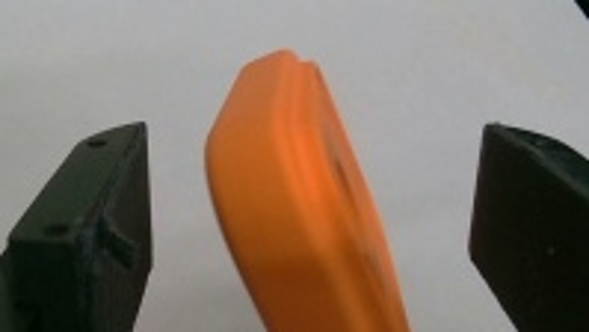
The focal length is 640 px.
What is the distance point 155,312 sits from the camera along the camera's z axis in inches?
8.04

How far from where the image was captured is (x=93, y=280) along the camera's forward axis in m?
0.073

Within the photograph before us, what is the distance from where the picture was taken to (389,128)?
0.301 metres

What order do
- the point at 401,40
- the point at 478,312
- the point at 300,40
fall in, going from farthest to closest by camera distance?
the point at 401,40 → the point at 300,40 → the point at 478,312

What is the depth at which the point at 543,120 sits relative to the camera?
36.6 centimetres

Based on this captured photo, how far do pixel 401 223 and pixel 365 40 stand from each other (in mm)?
99

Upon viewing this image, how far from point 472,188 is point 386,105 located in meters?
0.056

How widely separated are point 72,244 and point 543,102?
35.0cm

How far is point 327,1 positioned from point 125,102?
131 mm

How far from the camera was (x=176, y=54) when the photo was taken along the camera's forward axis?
25.8cm

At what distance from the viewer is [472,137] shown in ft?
1.075

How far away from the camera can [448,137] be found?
0.318 m

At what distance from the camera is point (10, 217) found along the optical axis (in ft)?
0.634

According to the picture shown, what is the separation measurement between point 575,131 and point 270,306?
334 mm

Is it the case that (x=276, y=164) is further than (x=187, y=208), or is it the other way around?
(x=187, y=208)

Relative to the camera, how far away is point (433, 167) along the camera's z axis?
304 mm

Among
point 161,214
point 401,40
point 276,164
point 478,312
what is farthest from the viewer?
point 401,40

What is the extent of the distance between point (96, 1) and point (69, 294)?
0.668 ft

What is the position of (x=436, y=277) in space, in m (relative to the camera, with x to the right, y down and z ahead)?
(0.059, 0.046, 0.272)

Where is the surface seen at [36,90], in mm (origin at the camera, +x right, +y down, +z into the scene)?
(-90, -26, 218)

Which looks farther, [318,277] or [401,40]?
[401,40]

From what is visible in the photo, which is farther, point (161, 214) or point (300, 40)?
point (300, 40)

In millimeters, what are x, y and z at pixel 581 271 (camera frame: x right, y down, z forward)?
(35, 13, 81)
